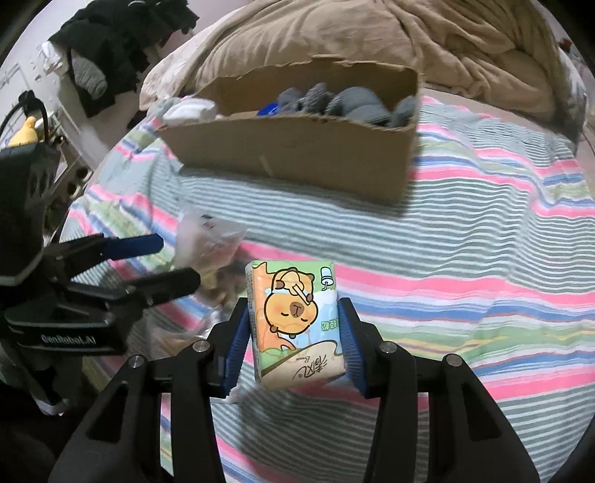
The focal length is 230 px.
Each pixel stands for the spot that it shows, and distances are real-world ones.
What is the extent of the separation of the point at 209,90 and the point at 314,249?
0.253 meters

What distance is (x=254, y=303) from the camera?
3.79 inches

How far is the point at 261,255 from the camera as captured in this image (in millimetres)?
177

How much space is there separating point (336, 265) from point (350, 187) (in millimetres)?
57

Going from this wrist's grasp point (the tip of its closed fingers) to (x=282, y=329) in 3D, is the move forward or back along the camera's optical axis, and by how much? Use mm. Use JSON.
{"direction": "back", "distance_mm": 35}

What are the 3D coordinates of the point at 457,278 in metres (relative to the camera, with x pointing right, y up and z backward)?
(0.101, -0.022, -0.115)

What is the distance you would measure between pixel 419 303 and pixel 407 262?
2.8 cm

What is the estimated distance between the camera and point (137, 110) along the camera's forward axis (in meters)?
1.278

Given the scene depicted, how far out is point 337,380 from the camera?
0.379 ft

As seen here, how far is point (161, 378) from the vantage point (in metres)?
0.060

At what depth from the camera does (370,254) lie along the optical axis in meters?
0.147

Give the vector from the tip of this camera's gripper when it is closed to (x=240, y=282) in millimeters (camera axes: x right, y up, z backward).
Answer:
(-44, 6, -46)

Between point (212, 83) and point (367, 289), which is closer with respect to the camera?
point (367, 289)

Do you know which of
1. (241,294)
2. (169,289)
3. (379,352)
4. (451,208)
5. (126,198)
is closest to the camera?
(379,352)

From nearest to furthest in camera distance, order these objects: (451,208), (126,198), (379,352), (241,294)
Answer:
(379,352) → (451,208) → (241,294) → (126,198)

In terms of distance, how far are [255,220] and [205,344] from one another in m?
0.119

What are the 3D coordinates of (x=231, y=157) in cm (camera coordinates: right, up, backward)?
(-5.7, 7.8, -19.3)

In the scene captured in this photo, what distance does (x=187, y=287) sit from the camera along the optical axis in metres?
0.129

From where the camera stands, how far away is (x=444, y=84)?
28.9 cm

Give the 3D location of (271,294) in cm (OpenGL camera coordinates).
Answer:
(-1.0, -2.2, -9.8)

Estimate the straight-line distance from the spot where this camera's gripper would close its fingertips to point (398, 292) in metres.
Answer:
0.065

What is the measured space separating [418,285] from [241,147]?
166mm

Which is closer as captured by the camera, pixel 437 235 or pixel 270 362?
pixel 270 362

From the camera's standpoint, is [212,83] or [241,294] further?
[212,83]

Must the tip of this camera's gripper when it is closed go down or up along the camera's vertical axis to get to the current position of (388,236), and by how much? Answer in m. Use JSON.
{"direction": "up", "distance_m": 0.041}

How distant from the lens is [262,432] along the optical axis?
0.117m
